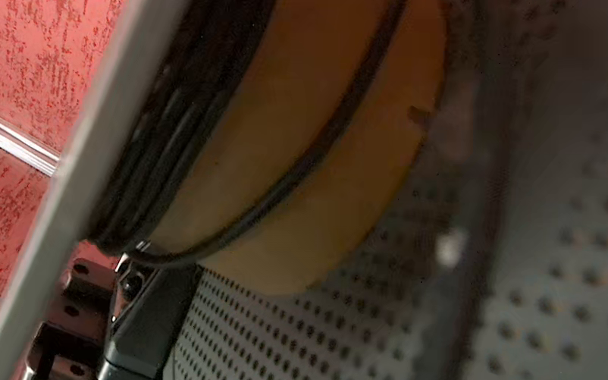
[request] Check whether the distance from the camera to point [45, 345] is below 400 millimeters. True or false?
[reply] true
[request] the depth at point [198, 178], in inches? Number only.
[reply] 3.8
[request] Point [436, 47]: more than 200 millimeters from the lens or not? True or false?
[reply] false
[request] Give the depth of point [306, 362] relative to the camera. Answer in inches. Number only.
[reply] 4.3
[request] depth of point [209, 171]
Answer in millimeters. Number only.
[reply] 96
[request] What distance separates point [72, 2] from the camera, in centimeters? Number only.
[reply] 58.8
